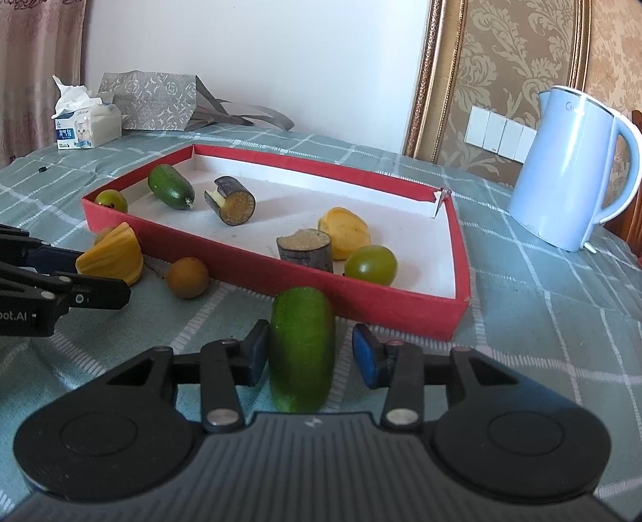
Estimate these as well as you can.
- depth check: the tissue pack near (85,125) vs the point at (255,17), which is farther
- the point at (255,17)
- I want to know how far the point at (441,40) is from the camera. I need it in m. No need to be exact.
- 0.49 m
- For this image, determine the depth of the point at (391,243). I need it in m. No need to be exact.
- 0.27 m
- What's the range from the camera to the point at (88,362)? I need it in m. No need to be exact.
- 0.13 m
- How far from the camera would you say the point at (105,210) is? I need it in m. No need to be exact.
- 0.20 m
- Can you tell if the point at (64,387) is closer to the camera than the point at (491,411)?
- no
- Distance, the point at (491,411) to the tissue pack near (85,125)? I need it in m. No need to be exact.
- 0.65 m
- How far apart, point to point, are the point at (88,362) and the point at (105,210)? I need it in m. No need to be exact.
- 0.13 m
